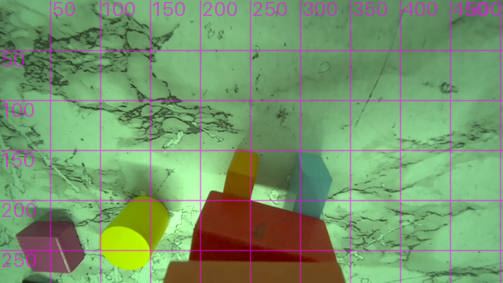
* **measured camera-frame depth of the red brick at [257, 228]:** 4.1 inches
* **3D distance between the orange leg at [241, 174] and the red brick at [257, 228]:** 1.1 inches
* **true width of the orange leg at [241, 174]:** 0.6 inches
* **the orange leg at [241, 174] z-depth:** 4.7 inches
